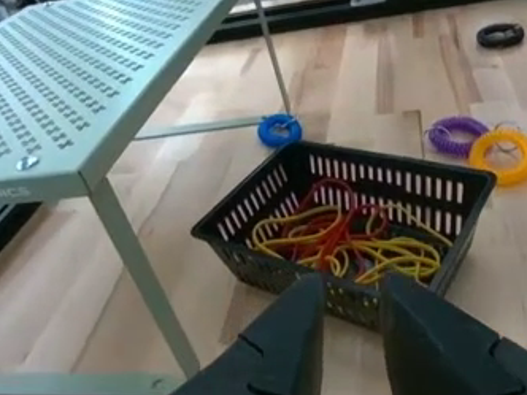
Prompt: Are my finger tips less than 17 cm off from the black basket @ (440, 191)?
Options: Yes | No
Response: No

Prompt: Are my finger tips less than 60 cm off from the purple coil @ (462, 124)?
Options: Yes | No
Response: Yes

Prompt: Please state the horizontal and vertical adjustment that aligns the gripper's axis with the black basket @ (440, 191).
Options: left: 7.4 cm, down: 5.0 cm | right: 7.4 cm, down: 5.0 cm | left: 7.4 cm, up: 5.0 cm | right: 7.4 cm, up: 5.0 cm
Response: right: 7.4 cm, down: 5.0 cm

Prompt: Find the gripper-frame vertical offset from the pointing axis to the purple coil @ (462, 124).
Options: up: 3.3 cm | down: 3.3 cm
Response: down: 3.3 cm

